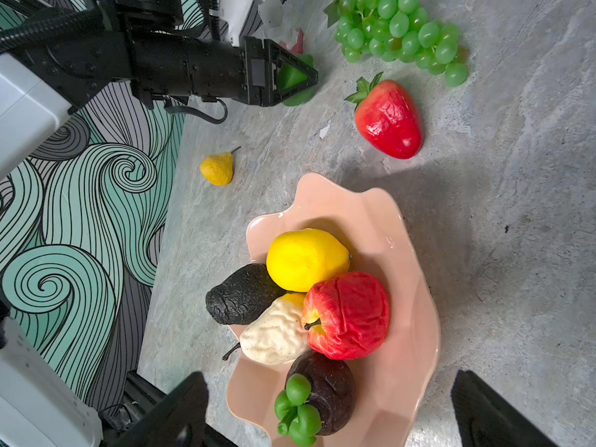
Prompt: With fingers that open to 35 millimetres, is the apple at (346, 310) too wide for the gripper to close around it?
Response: Yes

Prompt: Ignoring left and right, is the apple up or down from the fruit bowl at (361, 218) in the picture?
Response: Down

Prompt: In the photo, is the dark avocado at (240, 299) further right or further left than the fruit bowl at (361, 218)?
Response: Left

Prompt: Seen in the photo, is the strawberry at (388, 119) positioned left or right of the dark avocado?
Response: Right

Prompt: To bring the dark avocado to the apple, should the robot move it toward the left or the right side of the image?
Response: Right

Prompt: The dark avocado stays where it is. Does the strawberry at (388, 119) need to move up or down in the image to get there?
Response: Down

